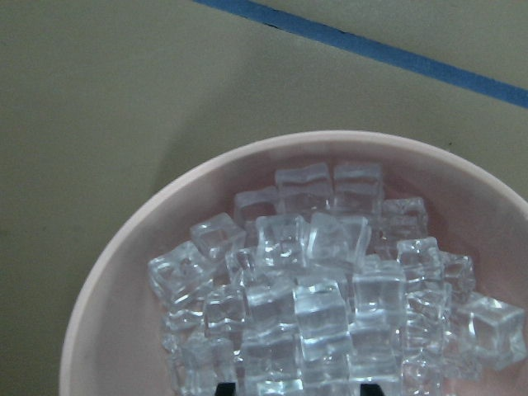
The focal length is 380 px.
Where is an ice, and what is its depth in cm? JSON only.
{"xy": [305, 187], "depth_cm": 17.2}
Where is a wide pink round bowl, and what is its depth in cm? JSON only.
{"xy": [112, 352], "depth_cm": 16.6}
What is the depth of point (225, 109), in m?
0.227
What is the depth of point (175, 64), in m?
0.226
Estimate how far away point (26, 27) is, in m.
0.225
